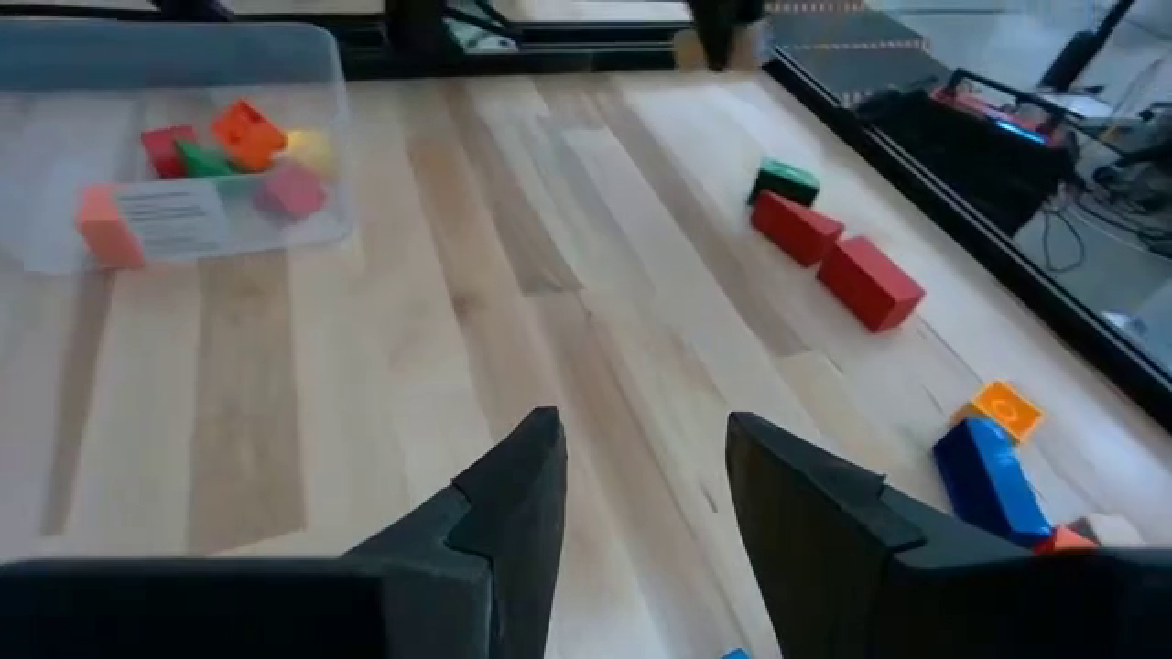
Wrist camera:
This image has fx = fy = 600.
Is the claim 'the blue block seen at [995, 504] is not on the right side of the photo' correct?
No
Treating the picture as a map oriented with south at the top, which is further south: the red block seen at [881, 293] or the blue block seen at [995, 504]?
The red block
Suppose you trimmed away the left half of the picture. Would most of the blue block seen at [995, 504] remain?
Yes
If you stood beside the camera facing the same way as the lens, which side is the red block seen at [881, 293] on, right or left?
Right
